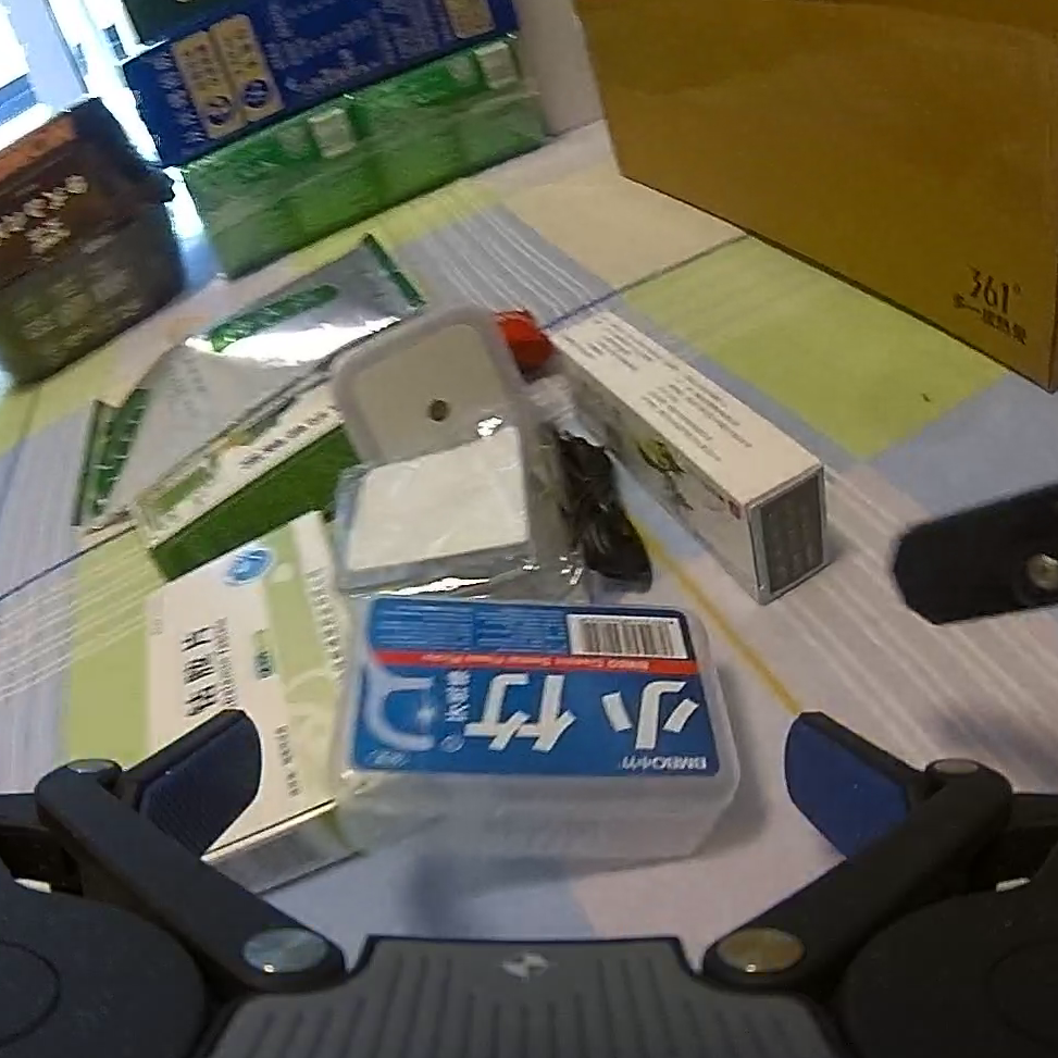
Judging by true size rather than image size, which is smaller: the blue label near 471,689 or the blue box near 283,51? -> the blue label
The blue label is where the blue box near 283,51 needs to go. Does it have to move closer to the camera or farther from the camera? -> closer
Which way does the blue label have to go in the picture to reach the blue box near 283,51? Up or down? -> up
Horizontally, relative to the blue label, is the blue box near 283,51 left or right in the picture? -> left
